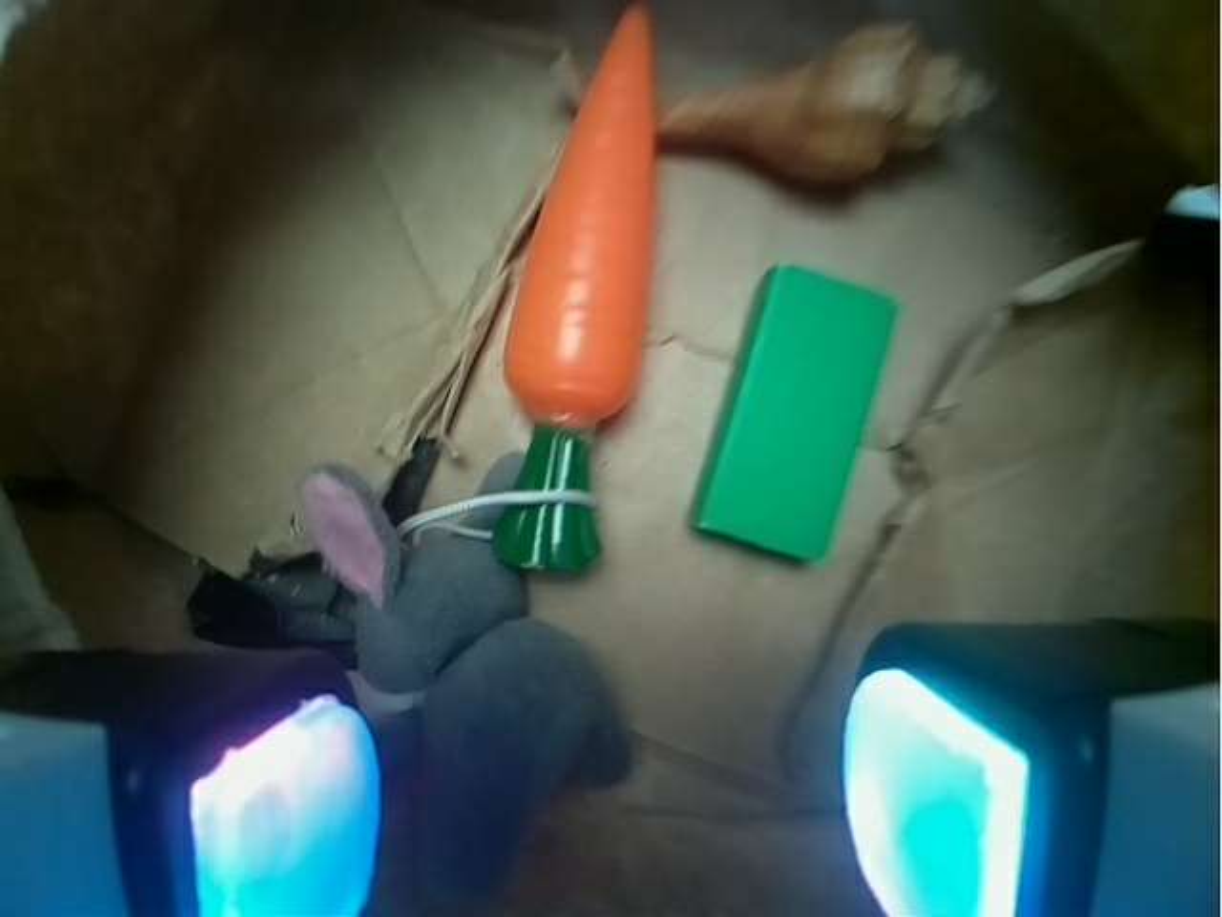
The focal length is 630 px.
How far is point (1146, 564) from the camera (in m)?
0.14
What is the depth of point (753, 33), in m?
0.15
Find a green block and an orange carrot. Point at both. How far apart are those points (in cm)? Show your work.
Green block: pixel (797, 409), depth ≈ 13.8 cm
Orange carrot: pixel (589, 237), depth ≈ 13.3 cm
Difference in the image plane ≈ 5.8 cm
Depth difference = 13.8 - 13.3 = 0.5 cm
Total distance = sqrt(difference in the image plane^2 + depth difference^2) = sqrt(5.8^2 + 0.5^2) = 5.8 cm
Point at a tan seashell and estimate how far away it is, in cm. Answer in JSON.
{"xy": [821, 113], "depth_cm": 13.5}
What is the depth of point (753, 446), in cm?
13.8
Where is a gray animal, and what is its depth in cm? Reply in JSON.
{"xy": [468, 660], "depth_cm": 12.0}
